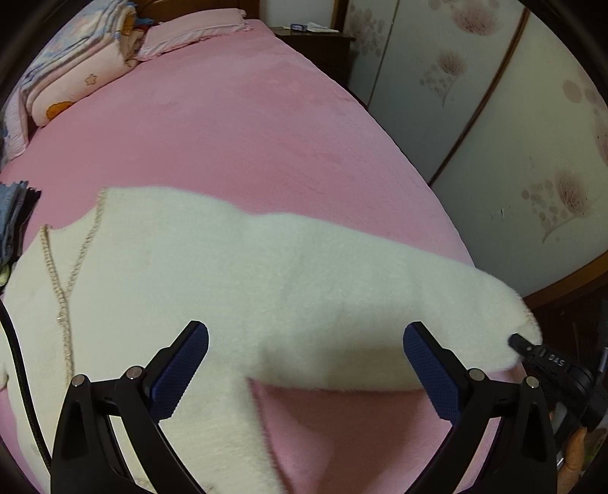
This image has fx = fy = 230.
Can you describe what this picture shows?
A fuzzy white garment with braided-looking trim lies on a pink-covered bed, with folded bedding and a pillow at the far end, flower-patterned cabinet doors on the right, and two dark gripper fingers in the foreground.

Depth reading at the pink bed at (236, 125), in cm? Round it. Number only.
36

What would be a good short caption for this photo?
A fluffy white garment spread out on a pink bed.

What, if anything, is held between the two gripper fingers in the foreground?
Nothing appears to be held between them, as the fingers are open above the white garment.

